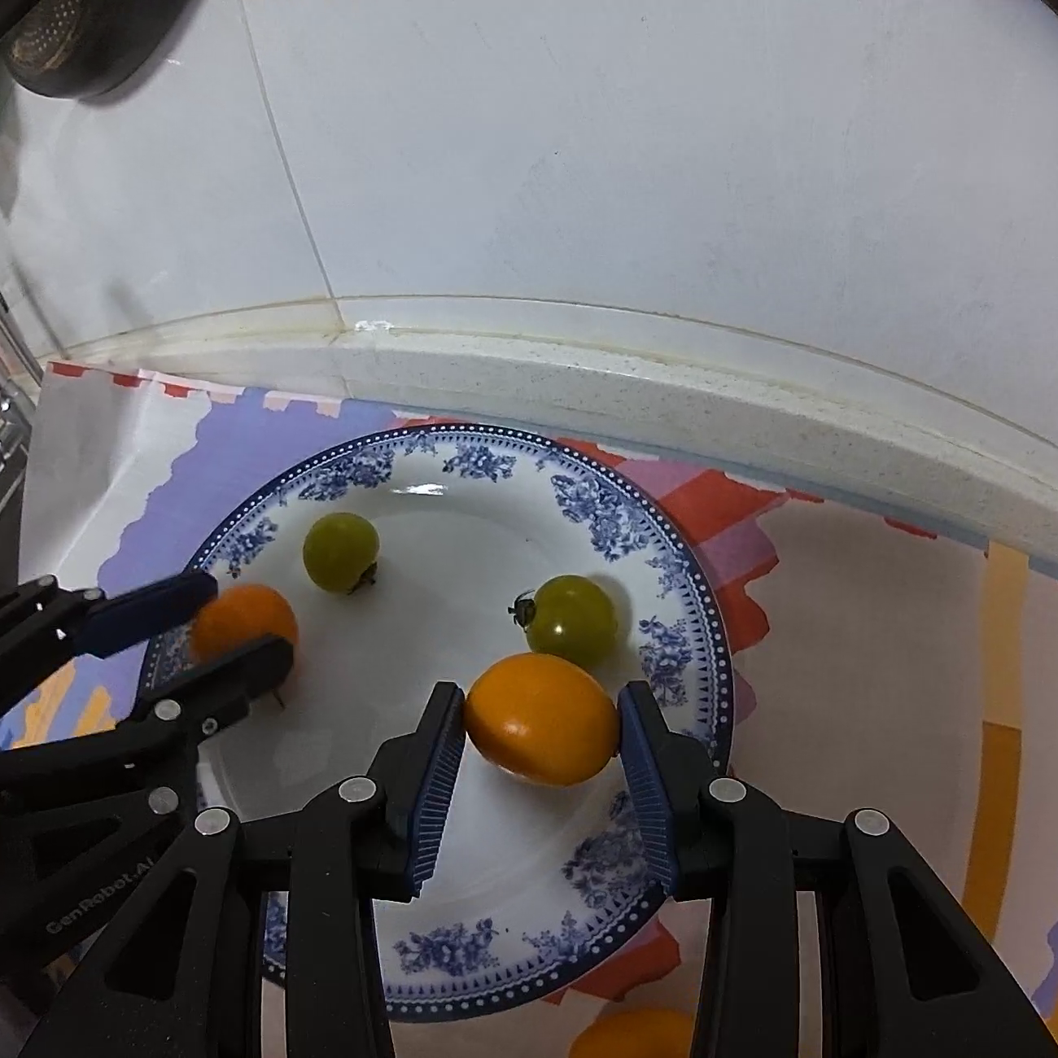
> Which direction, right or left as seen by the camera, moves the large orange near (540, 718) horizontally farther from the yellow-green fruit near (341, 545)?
right
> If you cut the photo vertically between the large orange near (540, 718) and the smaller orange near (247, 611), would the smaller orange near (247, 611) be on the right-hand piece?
no
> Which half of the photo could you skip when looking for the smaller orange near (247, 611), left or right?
right
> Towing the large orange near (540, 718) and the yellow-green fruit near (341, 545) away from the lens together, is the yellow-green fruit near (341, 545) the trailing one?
no
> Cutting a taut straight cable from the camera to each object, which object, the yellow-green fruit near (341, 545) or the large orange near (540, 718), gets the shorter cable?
the large orange
